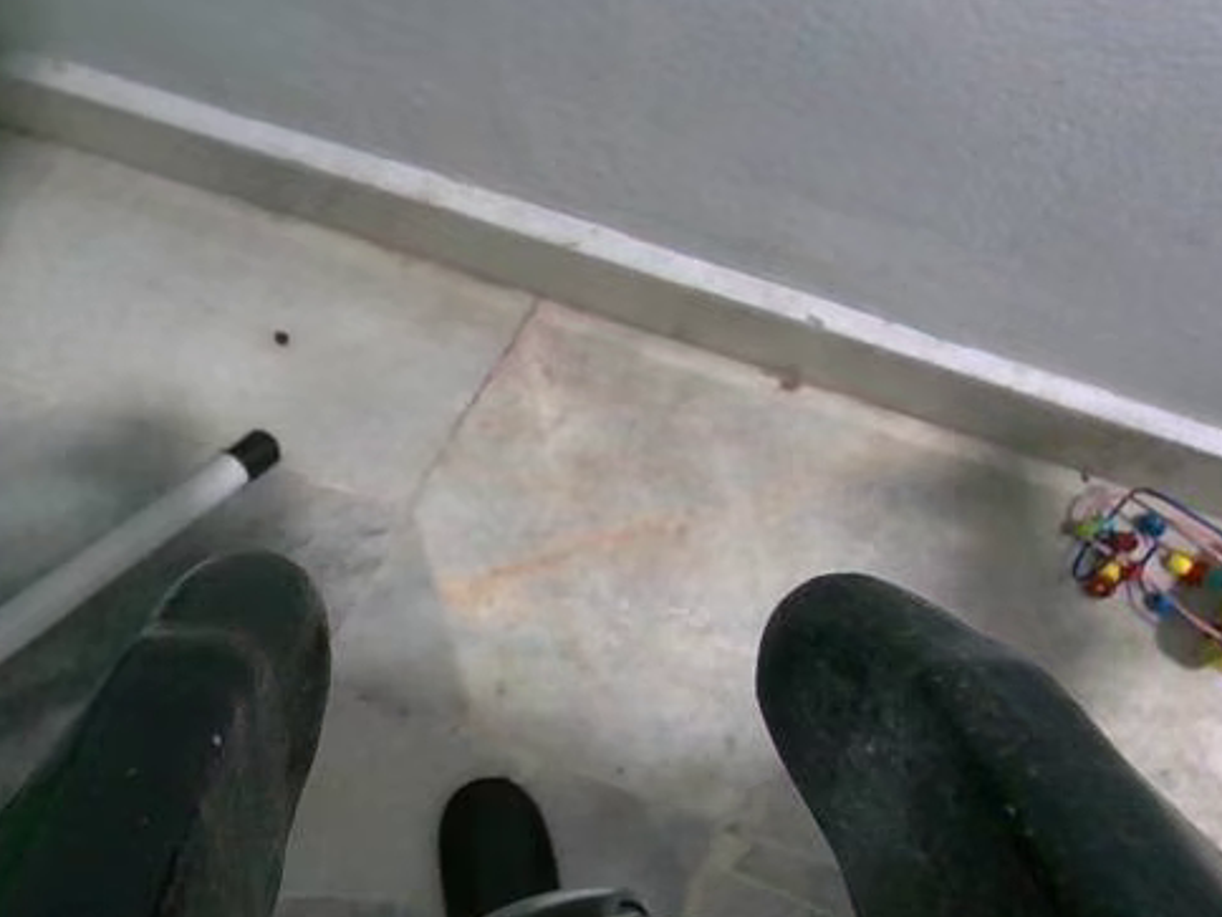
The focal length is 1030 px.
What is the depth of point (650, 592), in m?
0.674
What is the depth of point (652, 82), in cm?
47.4
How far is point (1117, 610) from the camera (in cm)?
65.8
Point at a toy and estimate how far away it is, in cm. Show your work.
Pixel: (1182, 569)
Endpoints: (1152, 619), (1208, 520)
Size in pixels = sqrt((1208 - 1152)^2 + (619 - 520)^2) = 114 px
Physical size ≈ 7.4 cm
Depth = focal length * physical size / size in pixels = 1030 * 7.4 / 114 = 66.9 cm
